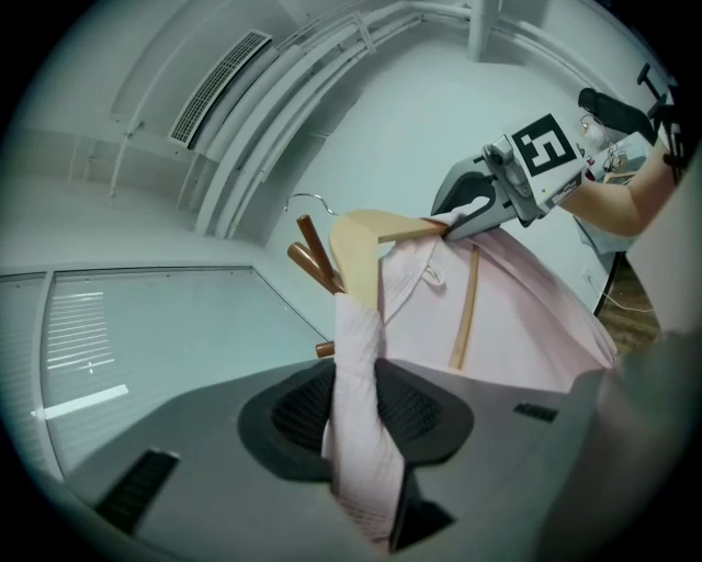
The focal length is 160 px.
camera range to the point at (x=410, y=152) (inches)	34.8
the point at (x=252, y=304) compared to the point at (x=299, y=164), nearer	point at (x=252, y=304)
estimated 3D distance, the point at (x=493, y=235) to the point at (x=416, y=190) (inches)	35.2
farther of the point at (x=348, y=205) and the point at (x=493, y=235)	point at (x=348, y=205)
